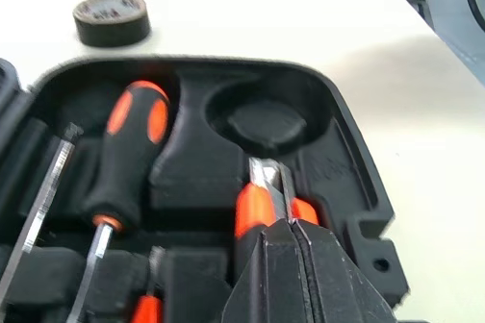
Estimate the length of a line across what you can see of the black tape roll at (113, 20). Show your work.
Actual size ≈ 4.6 cm
Endpoints: (76, 25), (147, 17)
Apparent size = √((147 − 76)² + (25 − 17)²) = 71 px
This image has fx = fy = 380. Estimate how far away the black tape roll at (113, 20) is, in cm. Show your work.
Distance = focal length × actual size / apparent size = 380 × 4.6 / 71 = 24.6 cm
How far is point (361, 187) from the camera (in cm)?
14.1
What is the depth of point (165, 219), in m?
0.139
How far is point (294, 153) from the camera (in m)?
0.163
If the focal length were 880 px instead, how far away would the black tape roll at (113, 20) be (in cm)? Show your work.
Distance = focal length × actual size / apparent size = 880 × 4.6 / 71 = 57.0 cm
